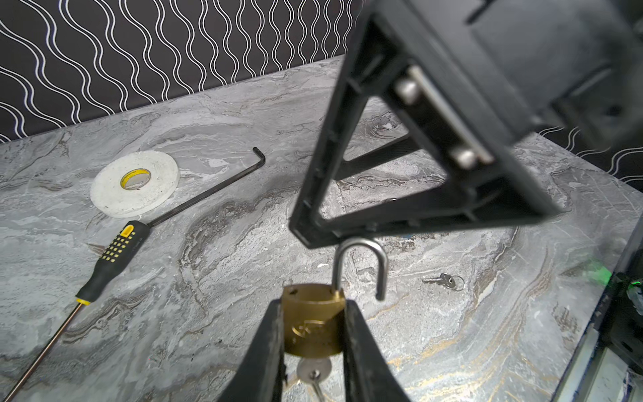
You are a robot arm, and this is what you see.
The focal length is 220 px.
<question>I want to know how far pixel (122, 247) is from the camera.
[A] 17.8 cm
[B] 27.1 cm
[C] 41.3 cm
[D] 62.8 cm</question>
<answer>B</answer>
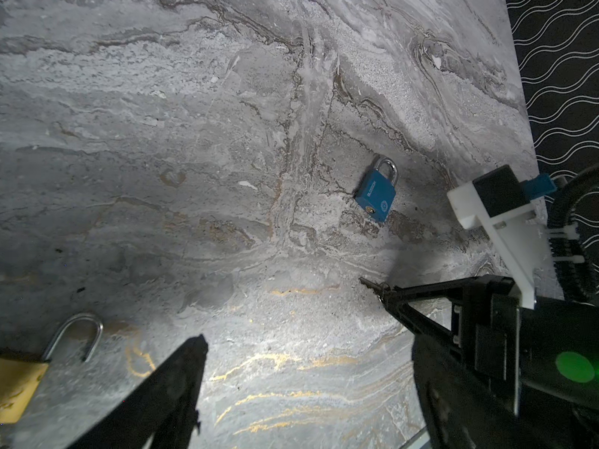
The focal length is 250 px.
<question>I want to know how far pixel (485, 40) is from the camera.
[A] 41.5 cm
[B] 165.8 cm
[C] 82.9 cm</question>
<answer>A</answer>
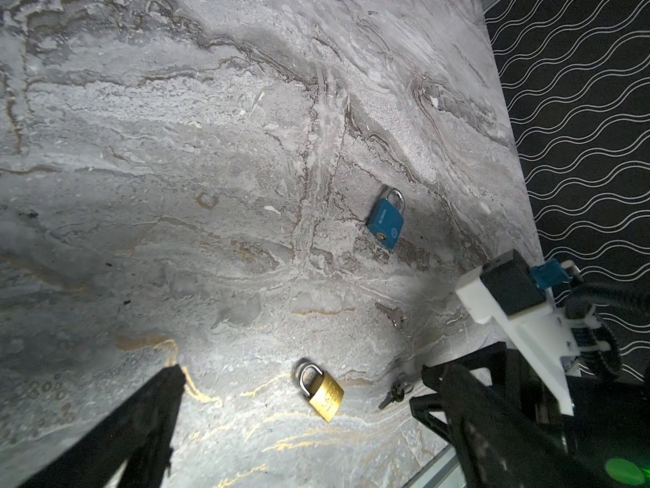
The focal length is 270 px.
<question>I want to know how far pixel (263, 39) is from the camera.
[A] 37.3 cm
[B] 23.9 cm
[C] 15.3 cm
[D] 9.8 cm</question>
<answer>B</answer>
